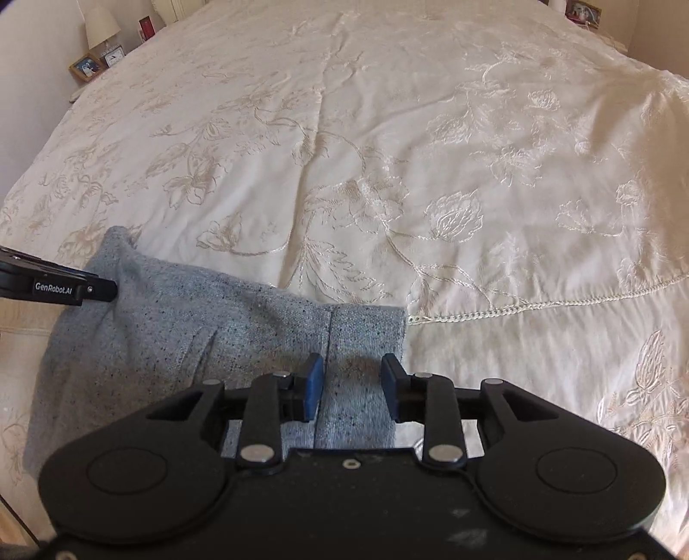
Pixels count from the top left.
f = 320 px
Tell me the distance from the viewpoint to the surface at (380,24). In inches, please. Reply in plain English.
That's 22.8 inches.
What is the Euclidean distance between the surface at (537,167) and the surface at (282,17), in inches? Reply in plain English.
It comes to 35.7 inches.
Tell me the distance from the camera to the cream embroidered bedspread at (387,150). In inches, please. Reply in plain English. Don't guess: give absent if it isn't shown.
12.1 inches, roughly.
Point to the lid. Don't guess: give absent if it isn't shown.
absent
